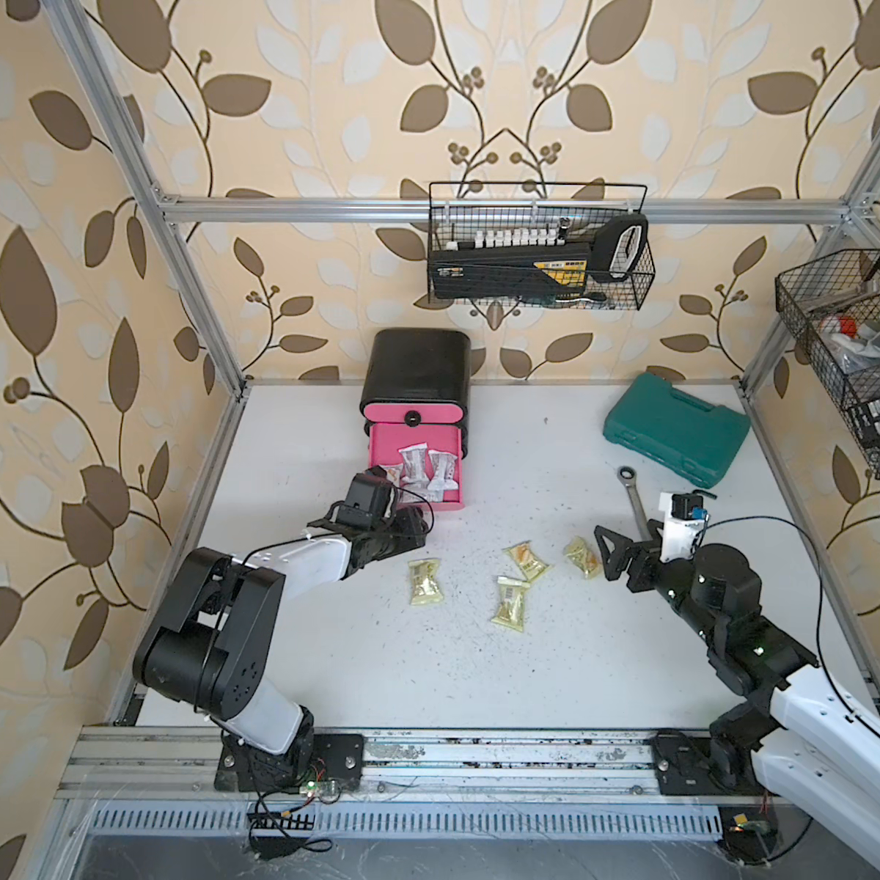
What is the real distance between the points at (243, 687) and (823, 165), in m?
1.11
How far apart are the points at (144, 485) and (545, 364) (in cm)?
83.7
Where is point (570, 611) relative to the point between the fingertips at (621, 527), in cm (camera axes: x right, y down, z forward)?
-5.9, 15.5, 8.8
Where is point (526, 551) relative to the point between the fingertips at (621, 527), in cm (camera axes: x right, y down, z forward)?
-12.6, 6.6, 13.8
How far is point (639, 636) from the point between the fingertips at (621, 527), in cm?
20.1
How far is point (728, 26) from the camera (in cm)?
74.5
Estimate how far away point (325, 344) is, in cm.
118.5
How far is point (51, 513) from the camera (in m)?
0.72
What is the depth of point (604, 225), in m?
0.84
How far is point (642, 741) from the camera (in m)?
0.79
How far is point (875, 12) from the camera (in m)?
0.73
